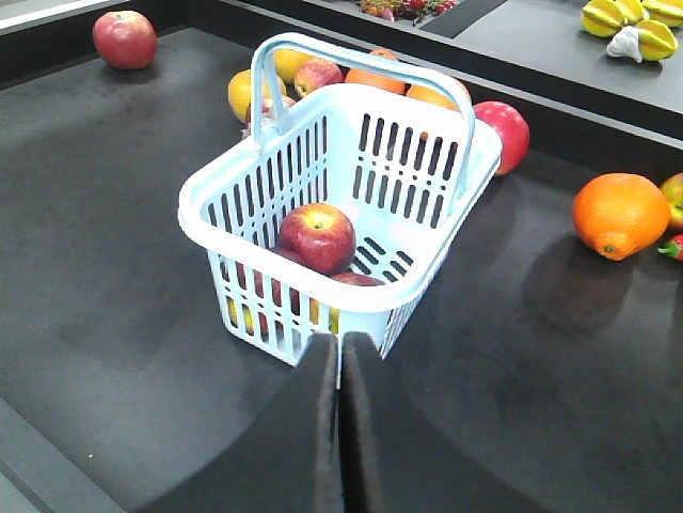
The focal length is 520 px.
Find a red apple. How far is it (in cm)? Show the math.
Pixel: (498, 114)
Endpoints: (495, 101), (517, 165)
Size in the image = √((517 − 495)² + (165 − 101)²) = 68 px
Physical size ≈ 8.8 cm
Depth = focal length × physical size / size in the image = 520 × 8.8 / 68 = 67.3 cm
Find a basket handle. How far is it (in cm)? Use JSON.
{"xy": [403, 72], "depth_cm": 36.2}
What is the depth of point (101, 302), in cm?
50.2
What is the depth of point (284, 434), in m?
0.07
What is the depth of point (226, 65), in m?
0.92
